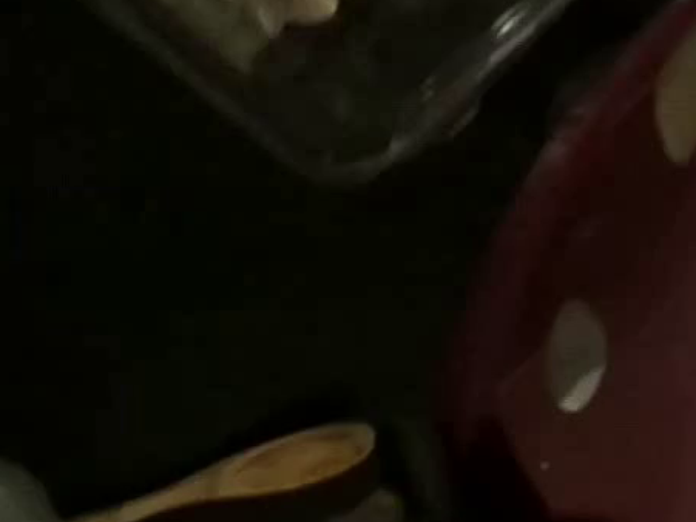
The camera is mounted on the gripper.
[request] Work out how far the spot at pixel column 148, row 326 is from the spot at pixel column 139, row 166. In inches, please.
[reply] Estimated: 3.3 inches.
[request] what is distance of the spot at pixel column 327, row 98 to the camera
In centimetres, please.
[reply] Looks like 34.7 centimetres.
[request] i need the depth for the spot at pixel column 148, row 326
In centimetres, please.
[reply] 44.6 centimetres or so.
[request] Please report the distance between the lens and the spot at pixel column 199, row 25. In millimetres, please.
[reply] That's 292 millimetres.
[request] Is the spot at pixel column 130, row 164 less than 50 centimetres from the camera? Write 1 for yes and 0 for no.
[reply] 1
